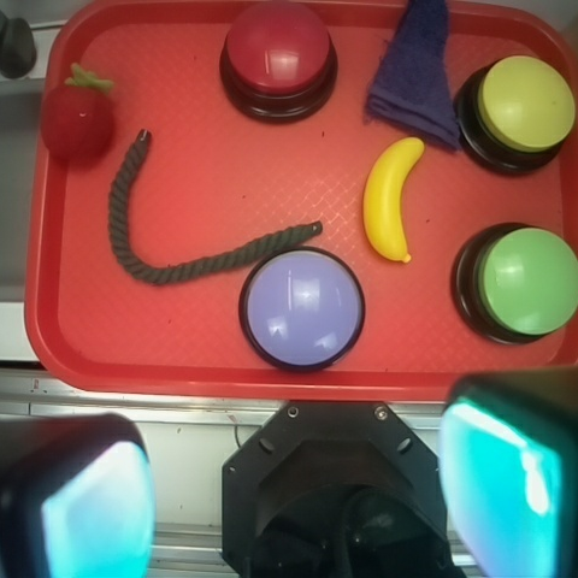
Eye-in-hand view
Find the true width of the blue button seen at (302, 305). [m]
0.080 meters
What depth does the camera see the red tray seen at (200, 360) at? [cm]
I'd estimate 28.2 centimeters.
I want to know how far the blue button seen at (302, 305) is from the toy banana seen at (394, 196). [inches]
Close to 3.8 inches.
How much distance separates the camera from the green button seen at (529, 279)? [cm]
Roughly 25.3 centimeters.
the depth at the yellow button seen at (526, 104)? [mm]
Roughly 259 millimeters from the viewpoint.
